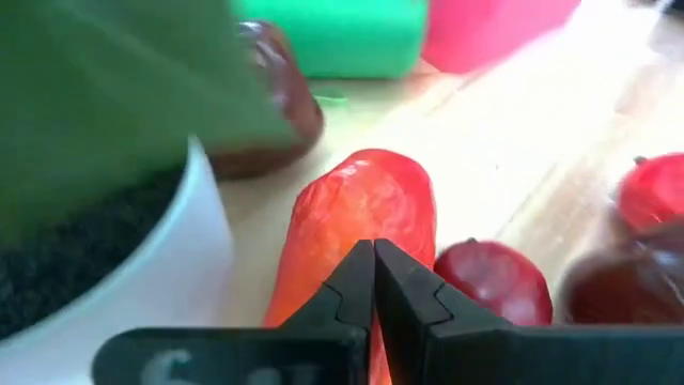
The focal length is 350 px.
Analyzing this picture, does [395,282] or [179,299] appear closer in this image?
[395,282]

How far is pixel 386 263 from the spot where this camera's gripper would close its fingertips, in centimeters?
2.2

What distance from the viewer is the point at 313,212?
11.7cm

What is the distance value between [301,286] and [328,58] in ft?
0.494

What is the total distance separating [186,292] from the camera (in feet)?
0.360

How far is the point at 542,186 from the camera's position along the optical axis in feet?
0.637

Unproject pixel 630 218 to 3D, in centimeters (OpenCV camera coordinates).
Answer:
(14.5, 1.2, 17.3)

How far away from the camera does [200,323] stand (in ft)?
0.422

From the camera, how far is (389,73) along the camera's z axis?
224mm

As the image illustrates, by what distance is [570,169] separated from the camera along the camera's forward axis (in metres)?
0.203

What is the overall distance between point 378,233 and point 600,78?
0.247 metres

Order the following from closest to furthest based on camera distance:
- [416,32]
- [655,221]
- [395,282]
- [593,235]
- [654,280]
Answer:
[395,282]
[654,280]
[655,221]
[593,235]
[416,32]

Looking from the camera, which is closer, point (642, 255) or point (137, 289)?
point (137, 289)

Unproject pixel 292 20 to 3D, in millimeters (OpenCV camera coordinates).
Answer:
(-28, -95, 188)

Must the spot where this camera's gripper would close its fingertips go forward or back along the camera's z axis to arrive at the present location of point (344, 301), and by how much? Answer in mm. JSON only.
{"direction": "back", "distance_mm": 43}

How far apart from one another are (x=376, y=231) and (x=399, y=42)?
0.138 meters

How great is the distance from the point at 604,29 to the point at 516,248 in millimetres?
248

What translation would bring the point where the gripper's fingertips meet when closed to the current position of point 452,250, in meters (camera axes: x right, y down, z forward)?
(0.030, 0.001, 0.017)

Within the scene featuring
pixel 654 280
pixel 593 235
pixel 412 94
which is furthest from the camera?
pixel 412 94

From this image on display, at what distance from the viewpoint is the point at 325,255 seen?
10.9 centimetres

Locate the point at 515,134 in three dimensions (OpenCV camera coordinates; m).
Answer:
(0.107, -0.038, 0.215)

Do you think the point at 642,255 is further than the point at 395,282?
Yes

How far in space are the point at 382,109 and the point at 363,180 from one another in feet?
0.357

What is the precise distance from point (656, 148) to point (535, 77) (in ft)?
0.286

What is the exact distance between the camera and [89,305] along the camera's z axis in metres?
0.075

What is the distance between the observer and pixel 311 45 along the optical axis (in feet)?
0.654

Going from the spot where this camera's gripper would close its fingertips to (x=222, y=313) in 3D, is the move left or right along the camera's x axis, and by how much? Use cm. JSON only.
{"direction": "left", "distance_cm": 6.1}
